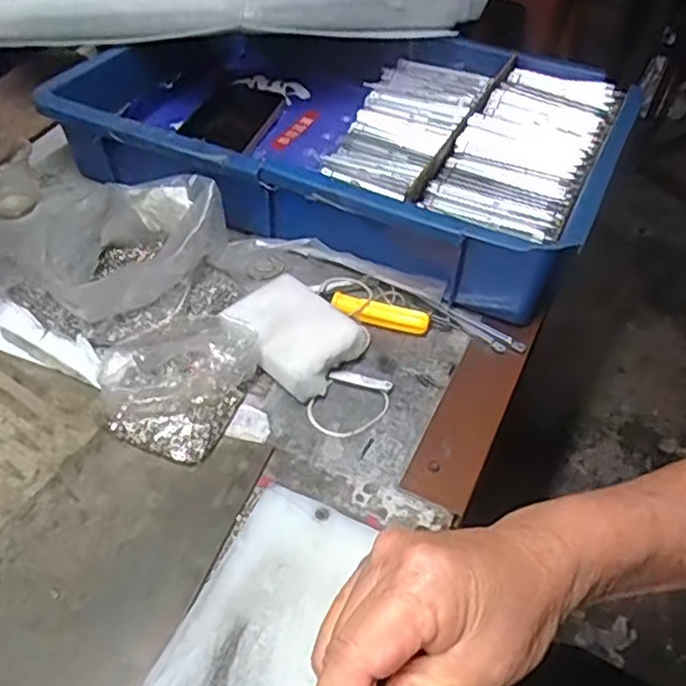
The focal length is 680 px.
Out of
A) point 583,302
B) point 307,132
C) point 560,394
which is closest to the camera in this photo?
point 307,132

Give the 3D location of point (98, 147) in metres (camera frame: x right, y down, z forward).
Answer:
(-0.189, -0.151, 0.522)

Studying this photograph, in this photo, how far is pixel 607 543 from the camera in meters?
0.267

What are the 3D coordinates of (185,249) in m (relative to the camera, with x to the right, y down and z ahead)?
(-0.103, -0.061, 0.442)

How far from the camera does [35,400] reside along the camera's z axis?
41.4 cm

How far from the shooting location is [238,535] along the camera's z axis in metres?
0.355

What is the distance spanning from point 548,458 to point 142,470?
35.13 inches

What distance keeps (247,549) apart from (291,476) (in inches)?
2.11

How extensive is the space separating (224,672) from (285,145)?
1.489ft

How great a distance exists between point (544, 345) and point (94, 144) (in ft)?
3.223

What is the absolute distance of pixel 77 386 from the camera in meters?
0.419

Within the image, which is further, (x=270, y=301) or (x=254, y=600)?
(x=270, y=301)

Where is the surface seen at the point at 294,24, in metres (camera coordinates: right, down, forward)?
(-0.042, -0.272, 0.578)

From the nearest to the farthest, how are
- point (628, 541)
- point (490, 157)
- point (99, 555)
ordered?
1. point (628, 541)
2. point (99, 555)
3. point (490, 157)

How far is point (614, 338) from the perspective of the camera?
1.346 m

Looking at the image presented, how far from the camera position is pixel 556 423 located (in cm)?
115.9

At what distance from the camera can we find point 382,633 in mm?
221

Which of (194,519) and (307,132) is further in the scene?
(307,132)

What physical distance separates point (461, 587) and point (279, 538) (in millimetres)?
147

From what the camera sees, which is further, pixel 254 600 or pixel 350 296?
pixel 350 296

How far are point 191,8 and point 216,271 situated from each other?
0.769 feet

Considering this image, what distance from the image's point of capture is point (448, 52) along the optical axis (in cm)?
61.5

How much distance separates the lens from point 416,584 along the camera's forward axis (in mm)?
224
